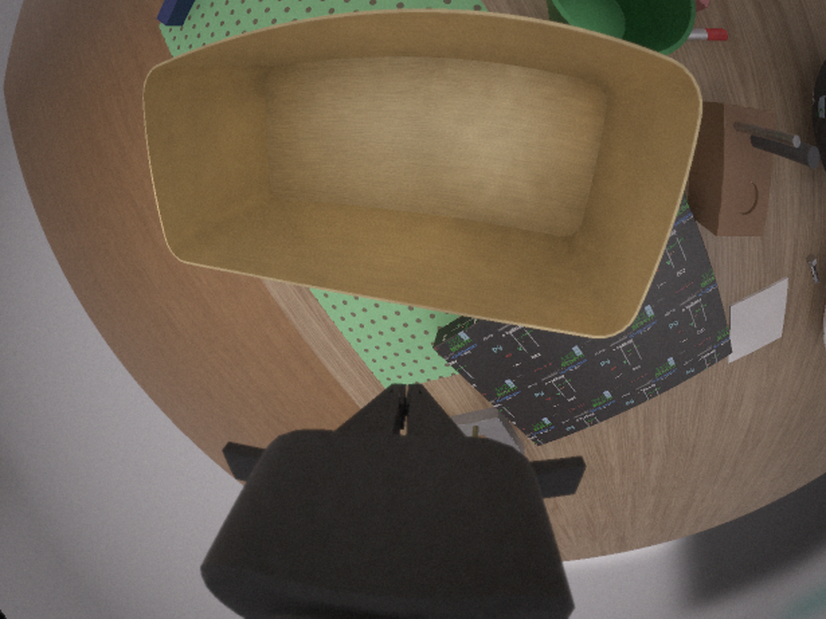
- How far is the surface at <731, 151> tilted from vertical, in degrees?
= 88
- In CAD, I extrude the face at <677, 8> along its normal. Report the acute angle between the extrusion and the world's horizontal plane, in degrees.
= 10
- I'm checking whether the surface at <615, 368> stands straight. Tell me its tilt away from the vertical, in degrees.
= 90
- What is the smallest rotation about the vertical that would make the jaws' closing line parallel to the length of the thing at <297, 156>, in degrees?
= 4
